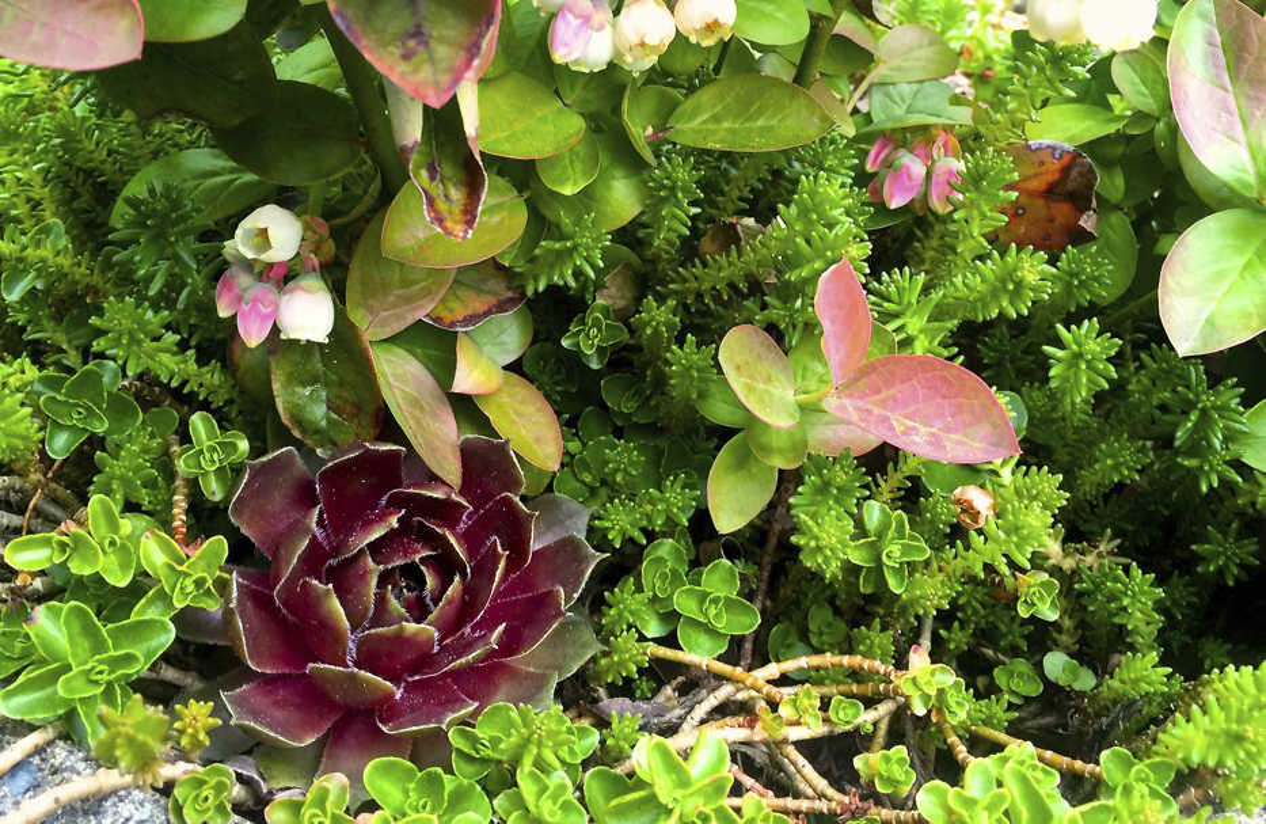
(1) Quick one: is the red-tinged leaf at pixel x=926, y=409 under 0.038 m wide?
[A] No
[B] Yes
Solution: [B]
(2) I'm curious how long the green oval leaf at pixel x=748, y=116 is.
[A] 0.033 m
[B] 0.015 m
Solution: [A]
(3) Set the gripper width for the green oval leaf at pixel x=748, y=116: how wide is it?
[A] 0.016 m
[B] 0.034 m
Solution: [A]
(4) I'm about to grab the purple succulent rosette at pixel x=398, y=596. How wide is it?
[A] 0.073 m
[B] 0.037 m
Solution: [A]
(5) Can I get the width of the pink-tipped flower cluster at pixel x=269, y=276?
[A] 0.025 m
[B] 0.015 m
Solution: [A]
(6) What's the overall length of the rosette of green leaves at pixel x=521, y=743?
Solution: 0.027 m
